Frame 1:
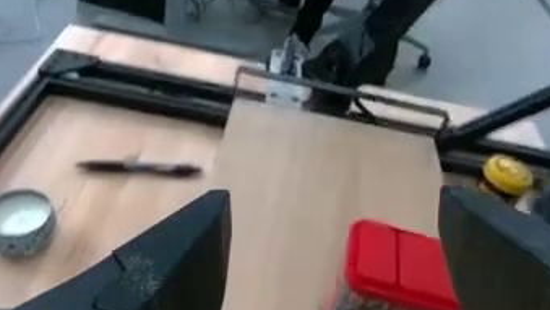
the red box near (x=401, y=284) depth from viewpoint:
26.5 cm.
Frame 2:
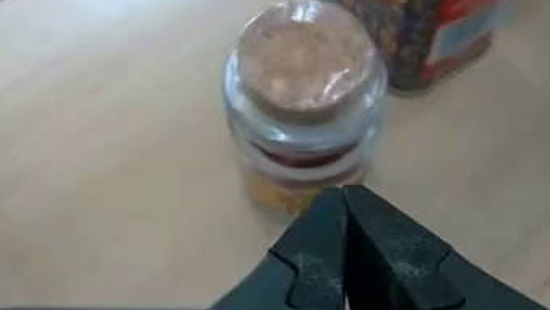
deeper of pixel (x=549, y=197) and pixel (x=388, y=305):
Pixel (x=549, y=197).
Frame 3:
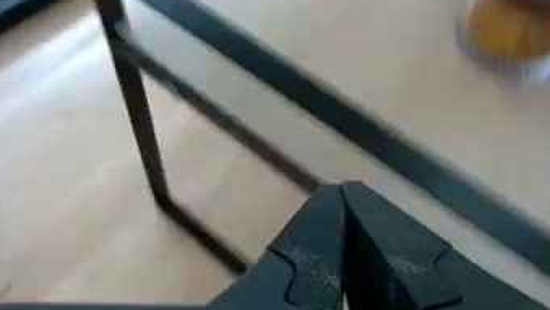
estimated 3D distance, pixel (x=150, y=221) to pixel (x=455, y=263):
26.4 cm.
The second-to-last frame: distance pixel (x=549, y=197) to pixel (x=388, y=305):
28.2 cm.
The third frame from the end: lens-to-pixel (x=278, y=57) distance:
83.4 cm.
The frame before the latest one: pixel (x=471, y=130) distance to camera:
33.3 cm.
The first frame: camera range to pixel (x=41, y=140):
62.6 cm.
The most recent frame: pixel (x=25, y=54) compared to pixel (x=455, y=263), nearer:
Pixel (x=455, y=263).
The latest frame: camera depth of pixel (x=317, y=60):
38.1 cm.
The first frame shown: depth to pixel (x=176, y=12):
240.5 cm.
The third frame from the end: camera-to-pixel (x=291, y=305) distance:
34.1 cm.
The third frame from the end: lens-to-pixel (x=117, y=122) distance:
67.4 cm.
